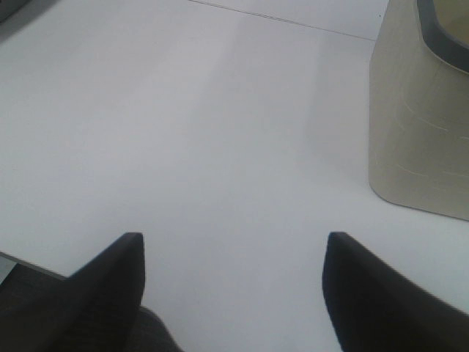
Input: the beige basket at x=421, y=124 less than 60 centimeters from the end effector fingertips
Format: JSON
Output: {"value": true}
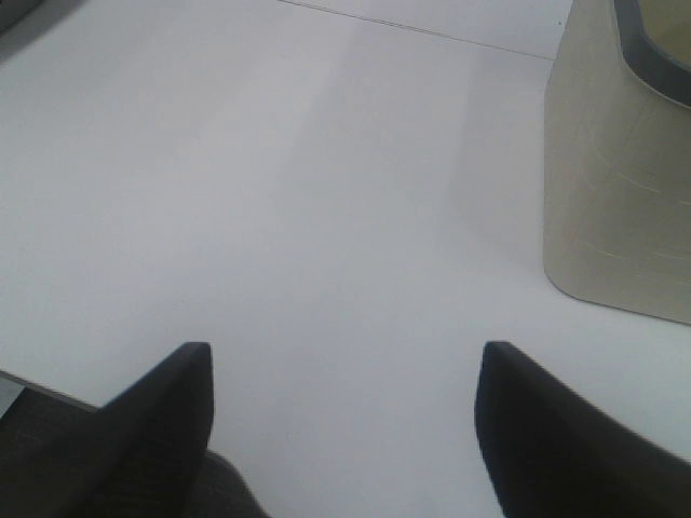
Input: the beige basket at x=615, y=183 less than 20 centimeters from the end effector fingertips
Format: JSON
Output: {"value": false}
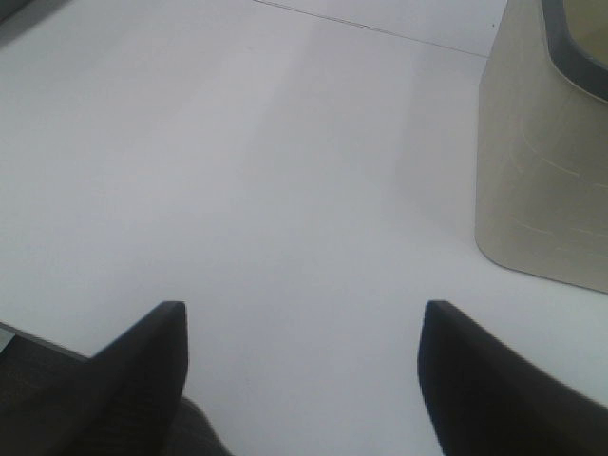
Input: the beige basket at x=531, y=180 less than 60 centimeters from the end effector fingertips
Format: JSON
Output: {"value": true}
